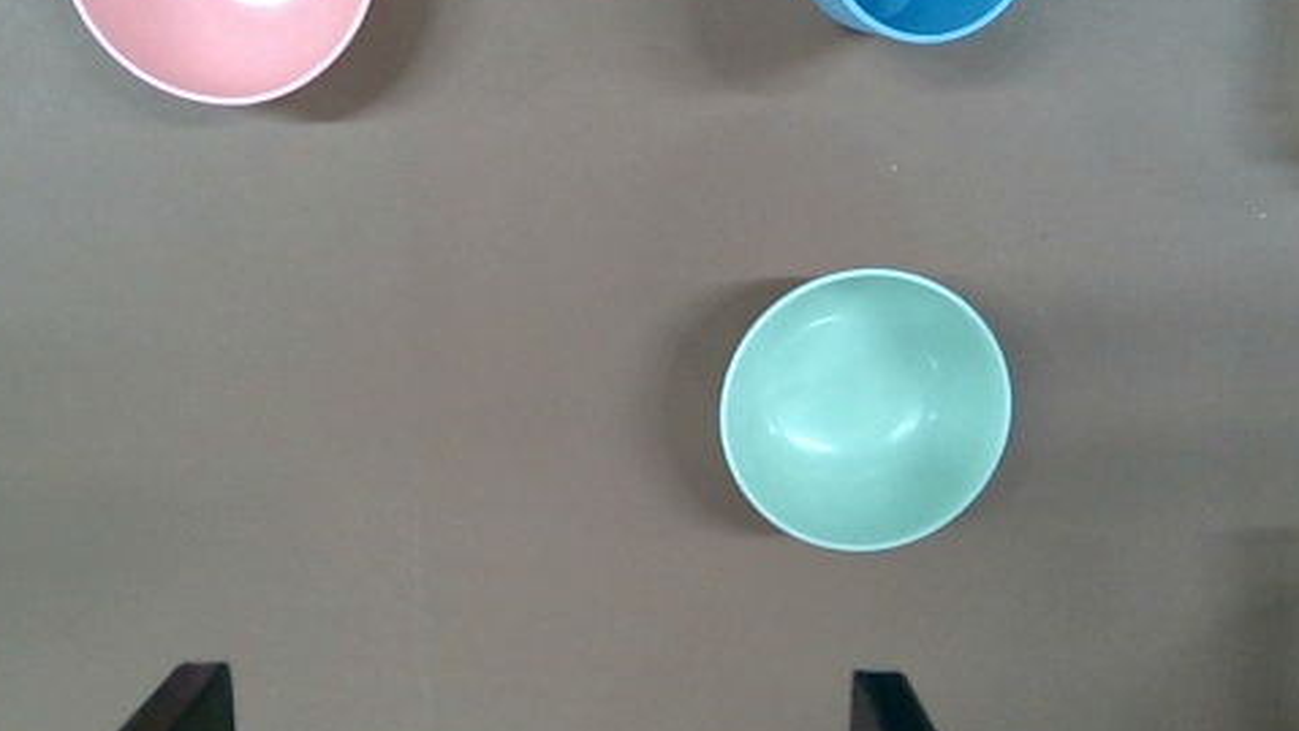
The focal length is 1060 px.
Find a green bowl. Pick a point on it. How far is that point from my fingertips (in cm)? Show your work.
Where the fingertips would meet: pixel (551, 694), depth ≈ 16.4 cm
Green bowl: pixel (865, 389), depth ≈ 53.7 cm
Ahead = object depth − fingertip depth = 53.7 − 16.4 = 37.3 cm
Right of the fingertips ≈ 13.5 cm
Down from the fingertips ≈ -2.0 cm
Total distance = √(ahead² + right² + down²) = √(37.3² + 13.5² + (-2.0)²) = 39.7 cm
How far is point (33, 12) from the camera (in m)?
0.500
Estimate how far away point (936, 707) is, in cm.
57.7
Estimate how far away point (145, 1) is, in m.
0.474
